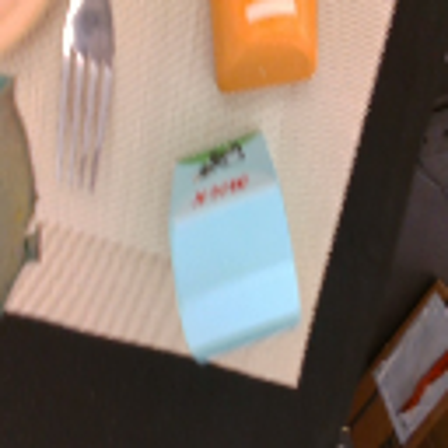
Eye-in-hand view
Could you tell me whether the pale blue house-shaped carton at column 232, row 260 would fit into a gap 3 cm wide? -> Nope.
Quick one: depth of the pale blue house-shaped carton at column 232, row 260, in centimetres? Use a full sentence. -> The distance between the lens and the pale blue house-shaped carton at column 232, row 260 is 20 cm.
